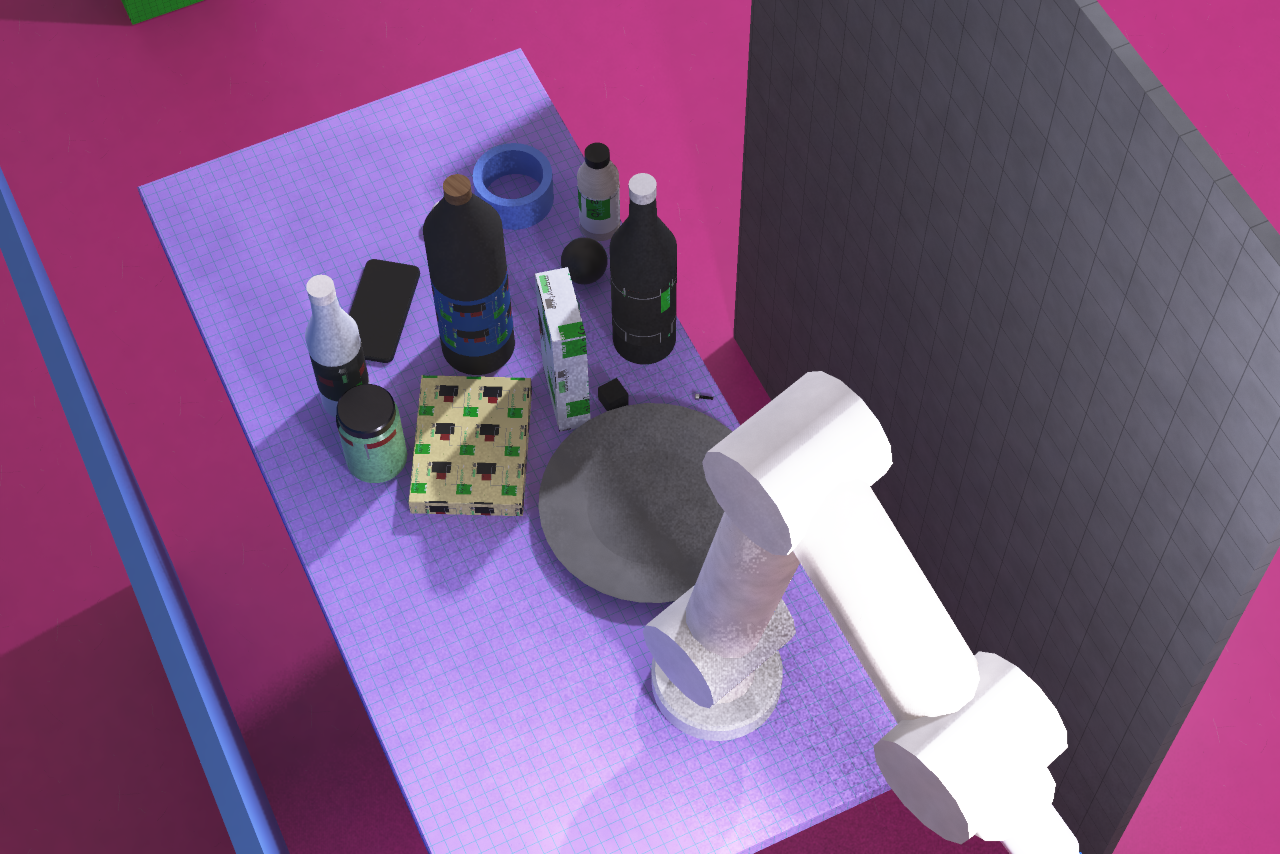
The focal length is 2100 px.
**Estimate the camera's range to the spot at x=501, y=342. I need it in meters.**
2.46 m

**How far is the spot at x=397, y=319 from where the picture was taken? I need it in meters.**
2.53 m

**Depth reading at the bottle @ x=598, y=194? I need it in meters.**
2.51 m

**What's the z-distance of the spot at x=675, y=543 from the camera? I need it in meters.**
2.37 m

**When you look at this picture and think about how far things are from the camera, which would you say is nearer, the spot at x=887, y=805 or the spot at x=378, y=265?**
the spot at x=378, y=265

